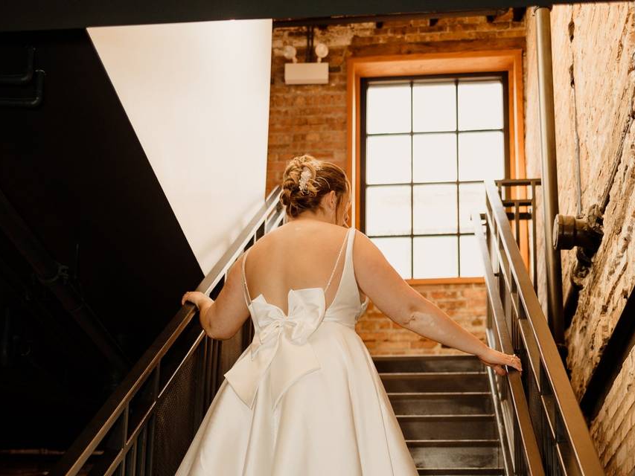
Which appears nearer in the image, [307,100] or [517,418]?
[517,418]

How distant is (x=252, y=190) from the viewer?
18.2 ft

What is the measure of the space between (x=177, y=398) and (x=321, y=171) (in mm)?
1086

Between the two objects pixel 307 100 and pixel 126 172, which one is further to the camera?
pixel 307 100

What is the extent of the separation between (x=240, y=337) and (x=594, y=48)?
2.35 meters

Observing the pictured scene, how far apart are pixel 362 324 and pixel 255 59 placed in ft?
11.3

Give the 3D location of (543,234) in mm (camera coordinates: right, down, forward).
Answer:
(1560, -23, 5683)

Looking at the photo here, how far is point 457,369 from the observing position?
5.82 m

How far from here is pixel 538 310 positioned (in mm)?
3369

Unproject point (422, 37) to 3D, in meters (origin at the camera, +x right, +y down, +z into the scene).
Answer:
(1.11, -2.12, 8.72)

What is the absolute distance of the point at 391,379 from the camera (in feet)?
17.7

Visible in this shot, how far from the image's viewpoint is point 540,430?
3.20m

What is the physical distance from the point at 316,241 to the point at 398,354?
17.9 feet

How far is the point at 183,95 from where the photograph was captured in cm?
401

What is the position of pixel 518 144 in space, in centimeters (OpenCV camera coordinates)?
(204, -95, 834)

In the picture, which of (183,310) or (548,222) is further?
(548,222)

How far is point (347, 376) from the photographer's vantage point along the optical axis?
2.60m

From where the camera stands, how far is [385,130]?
8.97 meters

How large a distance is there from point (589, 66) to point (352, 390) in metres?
2.64

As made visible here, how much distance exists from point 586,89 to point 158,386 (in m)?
2.89

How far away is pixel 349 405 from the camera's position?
100.0 inches

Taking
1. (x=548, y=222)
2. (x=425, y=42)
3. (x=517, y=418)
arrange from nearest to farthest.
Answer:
1. (x=517, y=418)
2. (x=548, y=222)
3. (x=425, y=42)

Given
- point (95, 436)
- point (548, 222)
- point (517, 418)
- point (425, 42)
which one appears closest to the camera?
point (95, 436)
